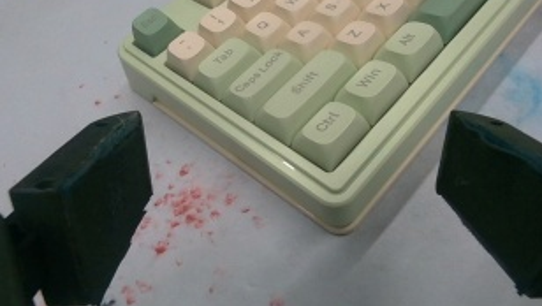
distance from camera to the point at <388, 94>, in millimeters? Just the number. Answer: 134
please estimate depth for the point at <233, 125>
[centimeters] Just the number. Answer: 14.7
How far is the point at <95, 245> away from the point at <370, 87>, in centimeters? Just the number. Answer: 9.9
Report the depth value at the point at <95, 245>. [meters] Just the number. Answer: 0.075
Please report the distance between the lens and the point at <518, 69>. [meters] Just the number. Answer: 0.156
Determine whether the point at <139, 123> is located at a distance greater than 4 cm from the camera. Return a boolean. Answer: true
